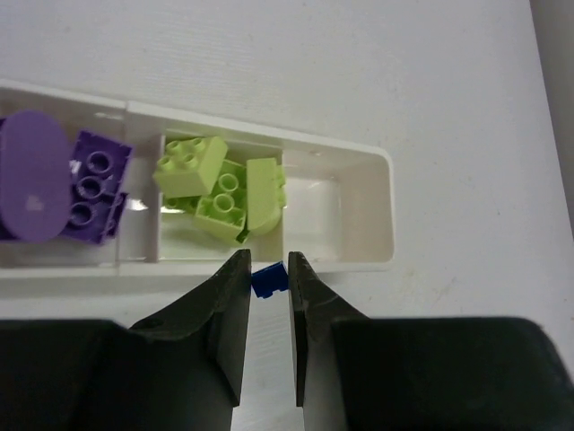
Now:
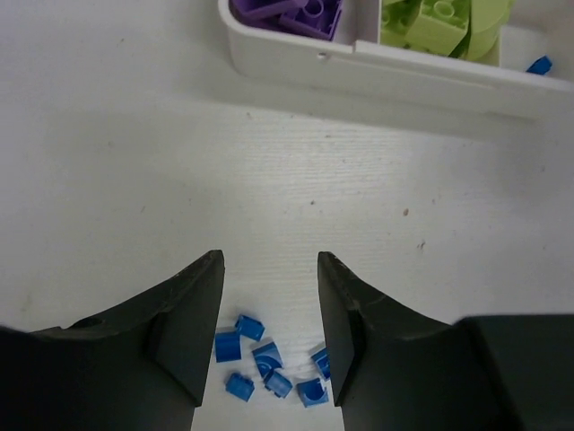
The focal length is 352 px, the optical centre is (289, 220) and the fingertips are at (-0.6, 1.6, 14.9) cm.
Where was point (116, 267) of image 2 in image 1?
out of view
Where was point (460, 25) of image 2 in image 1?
[237, 221]
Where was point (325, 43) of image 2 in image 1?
[85, 267]
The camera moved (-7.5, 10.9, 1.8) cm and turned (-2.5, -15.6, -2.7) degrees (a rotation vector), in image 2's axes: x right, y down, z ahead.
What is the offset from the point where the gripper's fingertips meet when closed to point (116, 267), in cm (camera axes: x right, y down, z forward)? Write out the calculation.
In image 1: out of view, so can't triangulate
Depth ≈ 21.3 cm
Right of the camera = (x − centre x) × depth ÷ focal length = (116 − 289) × 21.3 ÷ 352 = -10.5 cm
Down from the camera = (y − centre y) × depth ÷ focal length = (267 − 220) × 21.3 ÷ 352 = 2.8 cm
From the fingertips = (right, down, depth) − fingertips = (-10.5, 2.8, 21.3) − (-0.6, 1.6, 14.9) = (-9.9, 1.2, 6.4) cm
Would the fingertips close on that exact spot? no
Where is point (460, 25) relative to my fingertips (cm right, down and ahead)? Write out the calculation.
In image 1: (237, 221)
Lens distortion: small
Corrected for the turn = (237, 221) rotated by (2.5, 15.6, 2.7) degrees = (334, 205)
Parallax in y = 205 − 25 = 180 px
Pixels from centre = 205 − 220 = -15 px
Depth = (focal length × move down − pixels from centre × move ahead) ÷ parallax = (352 × 10.9 − (-15) × 1.8) ÷ 180 = (3836.8 − (-27)) ÷ 180 = 3863.8 ÷ 180 = 21.5 cm
Right of the camera ≈ 10.6 cm
Down from the camera ≈ -12.1 cm
From the fingertips = (right, down, depth) − fingertips = (10.6, -12.1, 21.5) − (-0.6, 1.6, 14.9) = (11.2, -13.7, 6.6) cm
Would the fingertips close on that exact spot? no
